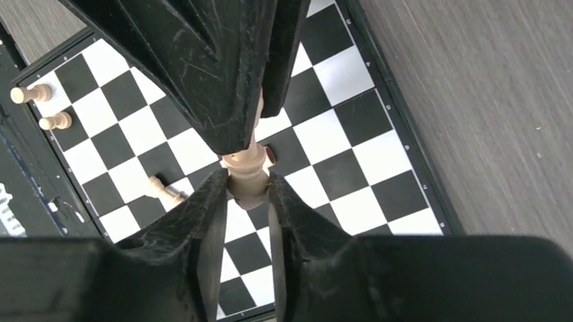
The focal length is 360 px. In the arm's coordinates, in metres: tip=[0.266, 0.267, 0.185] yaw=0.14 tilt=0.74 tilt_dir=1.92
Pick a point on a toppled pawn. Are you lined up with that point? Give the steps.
Toppled pawn: pixel (58, 121)
Spot straight below the gripper: (245, 180)
Error right in the image: about -0.207 m
Error up in the image: about 0.003 m
Image right, in the arm's axes = (cos(yaw), sin(yaw)) = (cos(0.14), sin(0.14)) = (0.990, 0.140)
Image up, in the arm's axes = (-sin(yaw), cos(yaw)) = (-0.140, 0.990)
Move = error right * image right + error up * image up = -0.207 * (0.990, 0.140) + 0.003 * (-0.140, 0.990) = (-0.205, -0.026) m
Target = tip + move = (0.266, 0.267) + (-0.205, -0.026) = (0.061, 0.241) m
Length of the move = sqrt((-0.205)^2 + (-0.026)^2) = 0.207 m
Lined up (within 0.02 m)? 0.207 >= 0.02, so no
